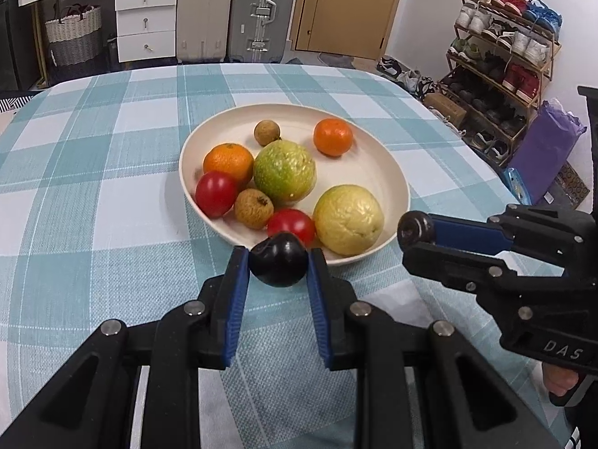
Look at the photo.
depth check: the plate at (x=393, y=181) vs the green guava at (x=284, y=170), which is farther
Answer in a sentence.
Of the plate at (x=393, y=181) and the green guava at (x=284, y=170), the one sitting further away is the plate.
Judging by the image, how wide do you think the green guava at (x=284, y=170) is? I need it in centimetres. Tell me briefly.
The green guava at (x=284, y=170) is roughly 5.2 cm across.
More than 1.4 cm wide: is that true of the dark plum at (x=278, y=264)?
Yes.
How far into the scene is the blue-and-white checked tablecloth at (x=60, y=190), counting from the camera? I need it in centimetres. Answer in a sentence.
In this image, the depth of the blue-and-white checked tablecloth at (x=60, y=190) is roughly 21.6 cm.
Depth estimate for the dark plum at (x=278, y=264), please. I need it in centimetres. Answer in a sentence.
The dark plum at (x=278, y=264) is at a depth of 10.9 cm.
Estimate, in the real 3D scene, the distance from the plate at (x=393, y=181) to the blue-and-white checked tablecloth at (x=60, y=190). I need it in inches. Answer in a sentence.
The vector from the plate at (x=393, y=181) to the blue-and-white checked tablecloth at (x=60, y=190) has a length of 13.4 in.
